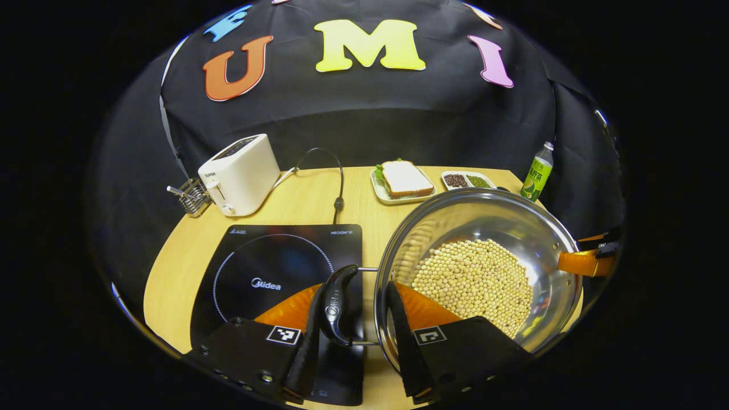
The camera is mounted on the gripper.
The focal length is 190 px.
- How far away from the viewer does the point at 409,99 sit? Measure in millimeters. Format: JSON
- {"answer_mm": 475}
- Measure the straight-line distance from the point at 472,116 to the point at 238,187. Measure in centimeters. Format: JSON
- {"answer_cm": 75.7}
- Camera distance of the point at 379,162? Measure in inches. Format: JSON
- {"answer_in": 24.5}
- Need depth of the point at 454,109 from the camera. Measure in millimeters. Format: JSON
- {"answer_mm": 481}
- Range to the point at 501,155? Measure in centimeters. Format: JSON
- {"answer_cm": 56.6}
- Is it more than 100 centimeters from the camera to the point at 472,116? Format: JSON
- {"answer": false}
